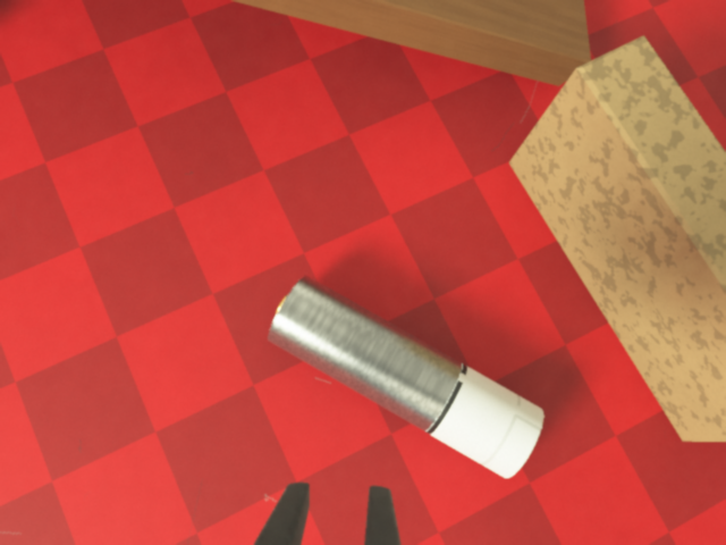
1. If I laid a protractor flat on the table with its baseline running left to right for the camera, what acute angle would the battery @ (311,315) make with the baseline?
29°
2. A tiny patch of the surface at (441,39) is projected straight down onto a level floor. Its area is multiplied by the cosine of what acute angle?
90°
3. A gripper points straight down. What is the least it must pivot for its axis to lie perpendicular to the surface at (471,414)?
10°
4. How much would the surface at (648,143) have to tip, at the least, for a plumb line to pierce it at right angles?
0°
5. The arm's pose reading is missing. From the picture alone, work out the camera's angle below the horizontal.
75°
